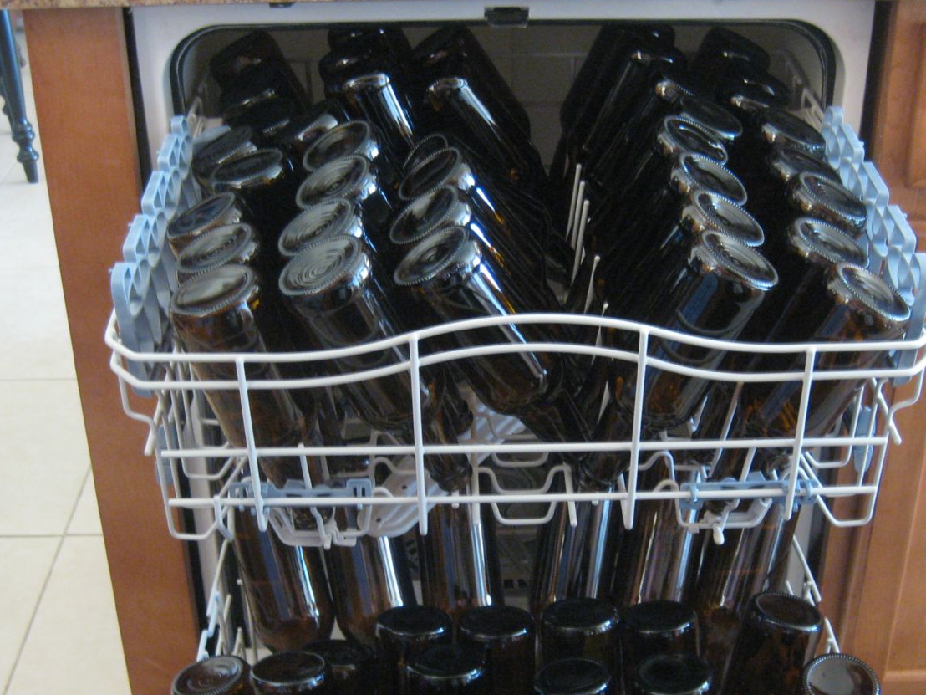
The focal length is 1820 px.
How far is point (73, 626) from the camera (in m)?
2.17
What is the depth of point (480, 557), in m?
1.56
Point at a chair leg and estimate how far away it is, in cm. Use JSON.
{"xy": [12, 88], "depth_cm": 332.5}
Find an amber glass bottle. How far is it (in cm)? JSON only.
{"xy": [489, 294], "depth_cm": 130.9}
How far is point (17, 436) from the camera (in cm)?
256.4
